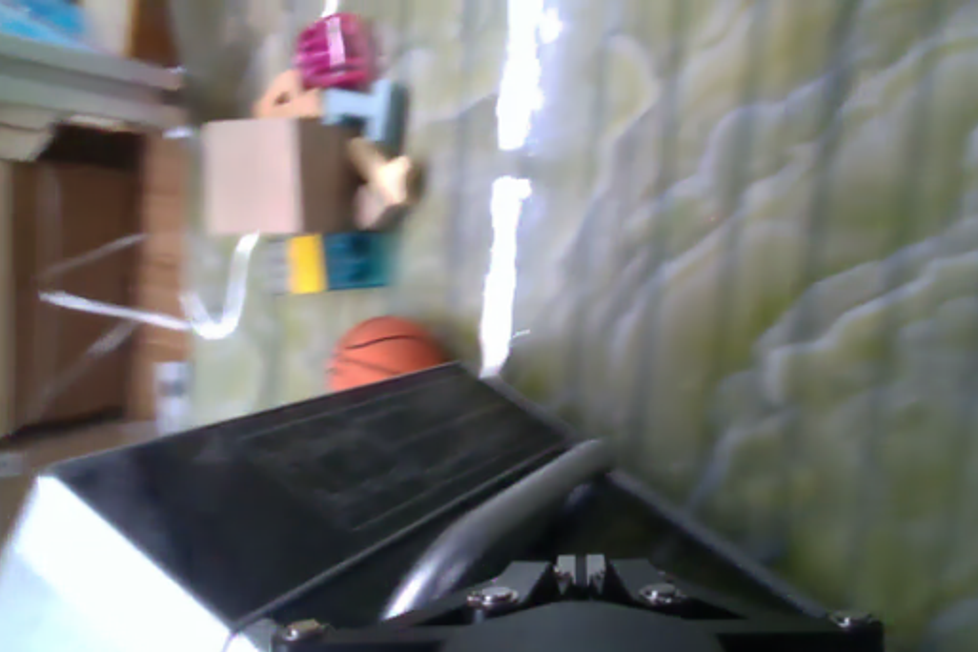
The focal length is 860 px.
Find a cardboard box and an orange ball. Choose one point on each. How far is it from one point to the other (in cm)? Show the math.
Cardboard box: pixel (277, 168), depth ≈ 46.3 cm
Orange ball: pixel (387, 349), depth ≈ 46.0 cm
Difference in the image plane ≈ 11.4 cm
Depth difference = 46.3 − 46.0 = 0.3 cm
Straight-line distance = √(difference in the image plane² + depth difference²) = √(11.4² + 0.3²) = 11.4 cm
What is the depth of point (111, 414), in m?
1.72
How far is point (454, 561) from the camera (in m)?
0.26
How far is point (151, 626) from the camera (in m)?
0.23
